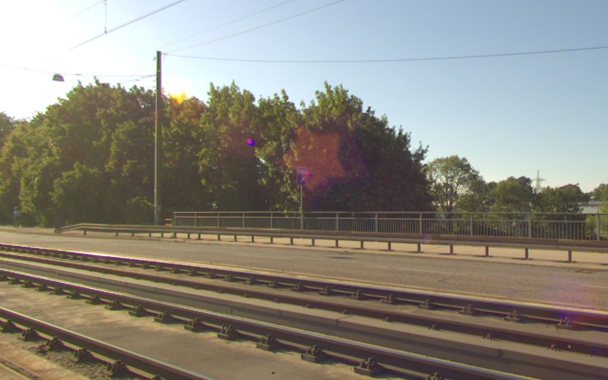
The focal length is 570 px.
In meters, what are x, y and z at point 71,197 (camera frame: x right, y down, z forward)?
(-18.22, 0.62, 47.18)

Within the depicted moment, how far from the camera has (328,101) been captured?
107ft

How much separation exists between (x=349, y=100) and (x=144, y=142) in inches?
643

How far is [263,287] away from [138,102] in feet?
133

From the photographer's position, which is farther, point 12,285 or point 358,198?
point 358,198

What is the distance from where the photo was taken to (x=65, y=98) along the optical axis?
5379 cm

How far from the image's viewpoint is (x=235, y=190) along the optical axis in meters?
35.7

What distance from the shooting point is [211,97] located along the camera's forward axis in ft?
148

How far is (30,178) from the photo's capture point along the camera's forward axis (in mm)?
53474

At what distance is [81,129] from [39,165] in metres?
5.18

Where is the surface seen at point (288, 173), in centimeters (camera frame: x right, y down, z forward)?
(-75, -86, 3030)

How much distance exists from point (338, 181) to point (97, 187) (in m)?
23.6

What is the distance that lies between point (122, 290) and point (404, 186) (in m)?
23.1

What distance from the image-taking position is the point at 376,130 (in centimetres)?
3343

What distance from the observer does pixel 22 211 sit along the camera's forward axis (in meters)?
58.3

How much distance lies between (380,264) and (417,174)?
18.6m

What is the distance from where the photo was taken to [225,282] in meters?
11.6

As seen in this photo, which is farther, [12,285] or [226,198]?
[226,198]

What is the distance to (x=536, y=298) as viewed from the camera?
29.7ft

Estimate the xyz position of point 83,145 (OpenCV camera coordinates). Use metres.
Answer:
(-18.77, -3.70, 51.24)

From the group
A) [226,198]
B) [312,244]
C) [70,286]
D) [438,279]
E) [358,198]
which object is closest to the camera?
[70,286]

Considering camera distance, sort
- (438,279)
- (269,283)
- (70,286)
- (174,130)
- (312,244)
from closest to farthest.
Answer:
(70,286) < (269,283) < (438,279) < (312,244) < (174,130)

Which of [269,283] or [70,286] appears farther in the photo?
[269,283]
